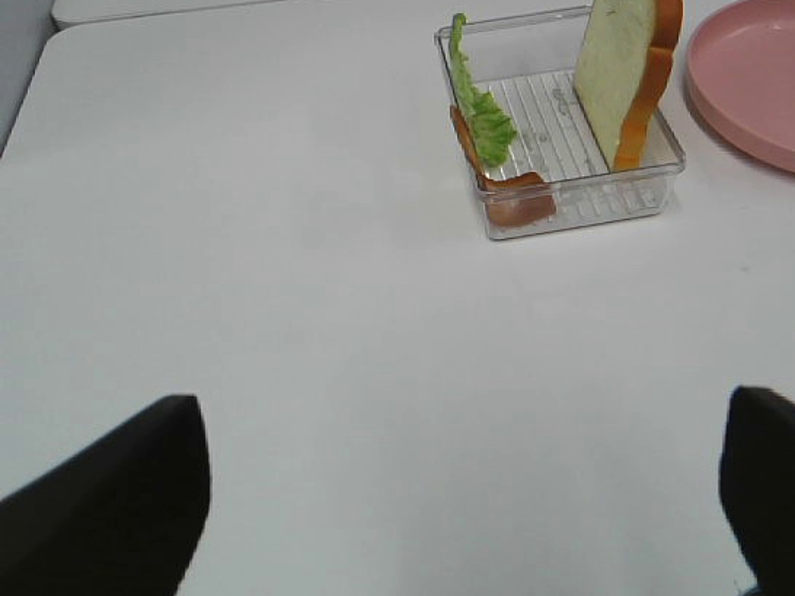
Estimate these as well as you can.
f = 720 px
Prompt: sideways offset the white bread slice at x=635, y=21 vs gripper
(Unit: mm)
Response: right by 114

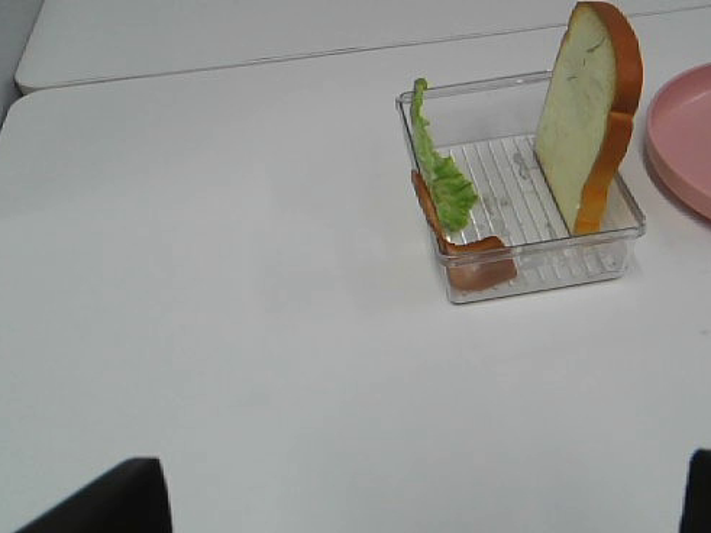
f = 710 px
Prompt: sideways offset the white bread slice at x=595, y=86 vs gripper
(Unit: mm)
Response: right by 114

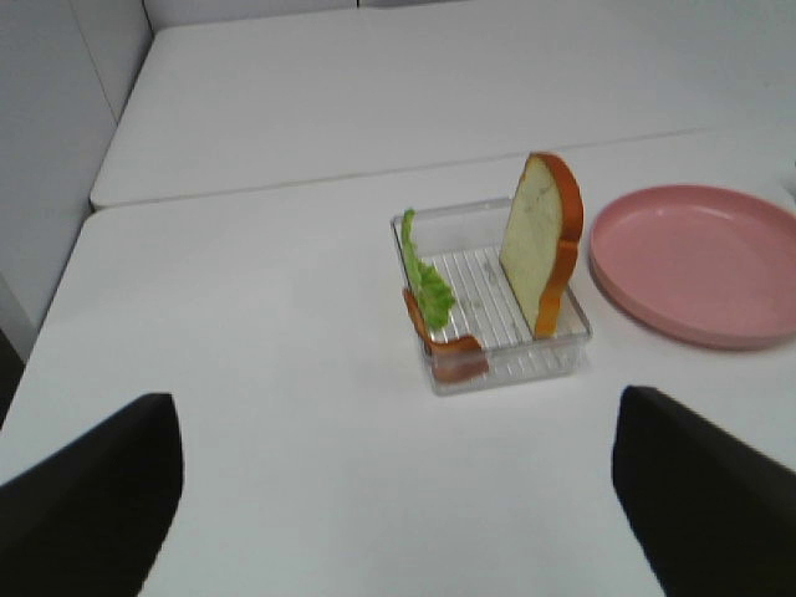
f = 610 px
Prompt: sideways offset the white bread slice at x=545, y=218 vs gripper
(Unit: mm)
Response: right by 128

